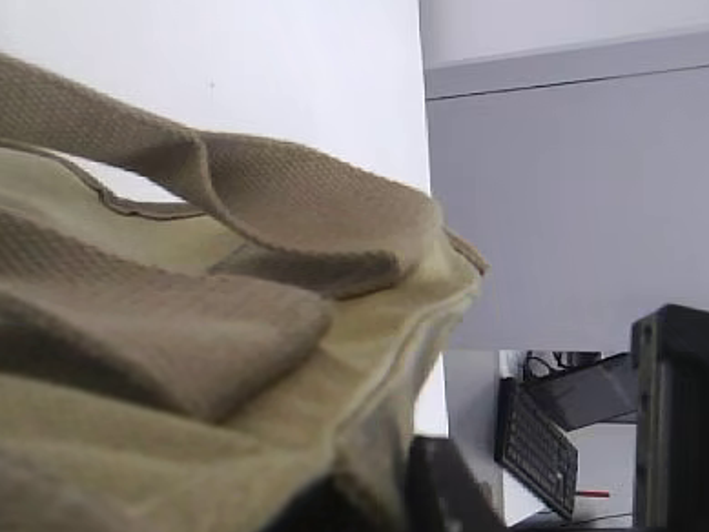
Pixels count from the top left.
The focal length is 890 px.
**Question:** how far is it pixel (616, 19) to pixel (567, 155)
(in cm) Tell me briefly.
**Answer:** Best guess: 40.6 cm.

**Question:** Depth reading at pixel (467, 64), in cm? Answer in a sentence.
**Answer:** Pixel (467, 64) sits about 71.8 cm away.

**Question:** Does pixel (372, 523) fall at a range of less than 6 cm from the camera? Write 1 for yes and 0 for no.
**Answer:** 0

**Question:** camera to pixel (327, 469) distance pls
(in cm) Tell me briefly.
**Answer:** 9.3 cm, roughly.

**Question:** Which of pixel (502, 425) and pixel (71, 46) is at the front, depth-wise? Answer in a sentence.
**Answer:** That's pixel (71, 46).

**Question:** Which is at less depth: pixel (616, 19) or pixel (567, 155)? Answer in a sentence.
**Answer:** Pixel (616, 19) is the nearer one.

